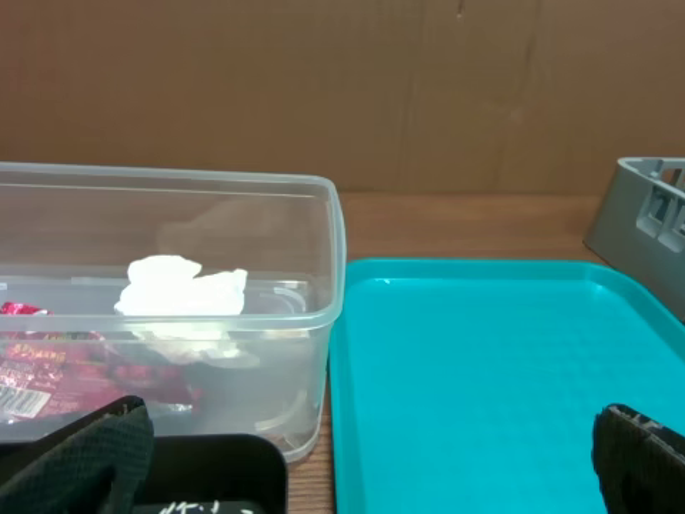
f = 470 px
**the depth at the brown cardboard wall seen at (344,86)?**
roughly 55.7 centimetres

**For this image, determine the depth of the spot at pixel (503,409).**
roughly 30.9 centimetres

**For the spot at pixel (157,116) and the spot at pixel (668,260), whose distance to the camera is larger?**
the spot at pixel (157,116)

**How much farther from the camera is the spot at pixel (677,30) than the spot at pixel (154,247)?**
roughly 16.0 centimetres

